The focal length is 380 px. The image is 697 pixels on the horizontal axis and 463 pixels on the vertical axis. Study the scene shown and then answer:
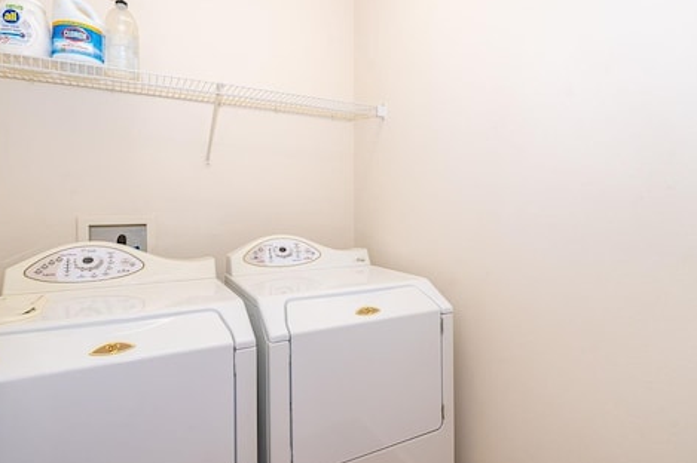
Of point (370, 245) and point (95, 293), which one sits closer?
point (95, 293)

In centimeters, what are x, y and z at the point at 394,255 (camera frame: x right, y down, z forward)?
(24, 12, 198)

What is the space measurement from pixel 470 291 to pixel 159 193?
1465 millimetres

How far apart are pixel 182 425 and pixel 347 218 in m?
1.46

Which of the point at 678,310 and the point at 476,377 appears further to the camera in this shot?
the point at 476,377

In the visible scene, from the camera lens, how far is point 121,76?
1.48m

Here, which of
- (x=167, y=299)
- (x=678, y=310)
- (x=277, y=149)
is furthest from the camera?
(x=277, y=149)

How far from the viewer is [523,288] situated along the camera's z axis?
1406 mm

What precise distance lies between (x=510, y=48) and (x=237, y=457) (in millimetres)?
1645

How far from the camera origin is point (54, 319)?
1.03 metres

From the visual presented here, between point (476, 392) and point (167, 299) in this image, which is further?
point (476, 392)

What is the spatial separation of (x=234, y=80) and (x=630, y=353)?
6.40ft

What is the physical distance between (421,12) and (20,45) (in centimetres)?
159

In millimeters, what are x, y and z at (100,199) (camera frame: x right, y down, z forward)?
(-1086, -145, 1619)

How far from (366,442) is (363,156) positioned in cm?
145

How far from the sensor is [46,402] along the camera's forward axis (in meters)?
0.89

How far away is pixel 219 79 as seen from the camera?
1820mm

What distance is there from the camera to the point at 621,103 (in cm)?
110

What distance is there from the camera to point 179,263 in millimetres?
1502

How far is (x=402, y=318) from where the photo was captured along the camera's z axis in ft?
4.51

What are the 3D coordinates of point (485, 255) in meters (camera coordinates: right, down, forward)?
(0.55, 0.09, 1.54)

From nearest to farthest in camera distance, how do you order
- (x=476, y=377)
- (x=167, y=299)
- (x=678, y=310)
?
(x=678, y=310) < (x=167, y=299) < (x=476, y=377)

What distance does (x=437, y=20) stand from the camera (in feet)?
5.41
